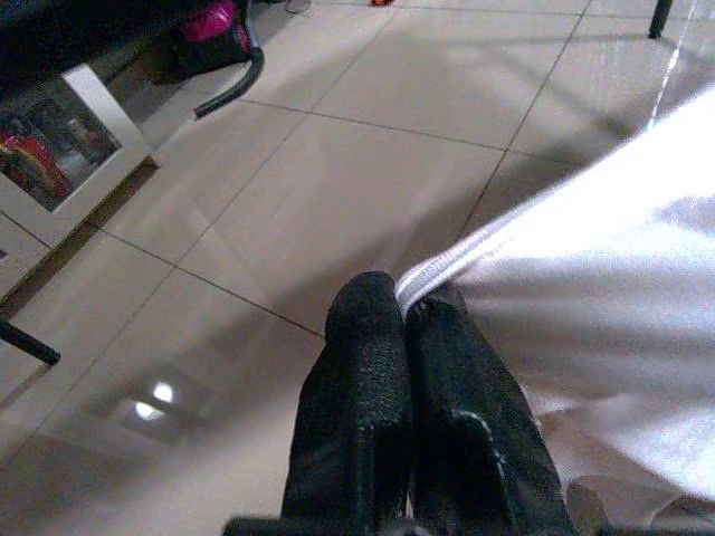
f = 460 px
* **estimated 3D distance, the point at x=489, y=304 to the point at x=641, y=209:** 0.032 metres
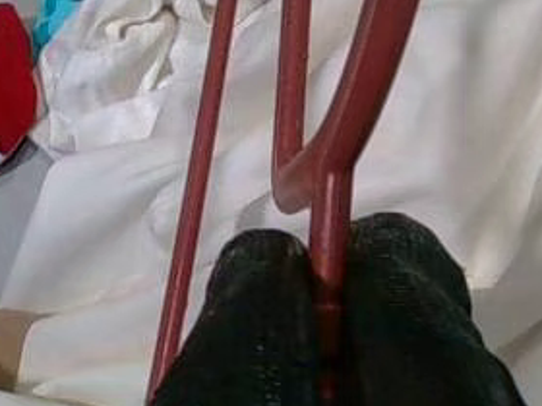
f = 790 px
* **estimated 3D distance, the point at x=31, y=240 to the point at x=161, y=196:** 0.053 metres
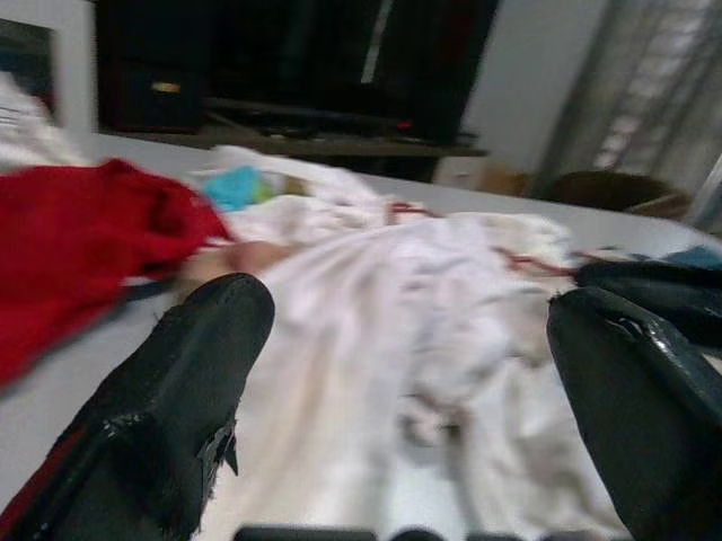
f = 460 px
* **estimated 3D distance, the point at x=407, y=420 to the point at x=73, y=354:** 0.183 metres
